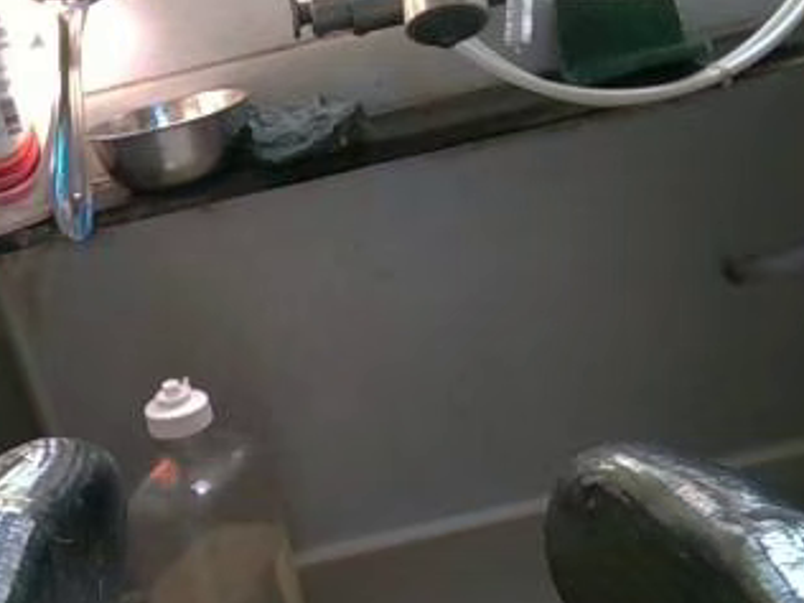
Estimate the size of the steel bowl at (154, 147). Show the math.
Real span ≈ 7.1 cm
Edges: (101, 161), (242, 126)
Apparent span = √((242 − 101)² + (161 − 126)²) = 145 px
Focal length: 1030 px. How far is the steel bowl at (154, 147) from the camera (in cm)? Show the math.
Depth = focal length × real span ÷ apparent span = 1030 × 7.1 ÷ 145 = 50.4 cm
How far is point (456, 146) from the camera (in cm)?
50.5
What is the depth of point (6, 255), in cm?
51.1
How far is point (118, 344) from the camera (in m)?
0.535
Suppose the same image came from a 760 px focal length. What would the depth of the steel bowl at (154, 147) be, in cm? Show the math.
Depth = focal length × real span ÷ apparent span = 760 × 7.1 ÷ 145 = 37.2 cm
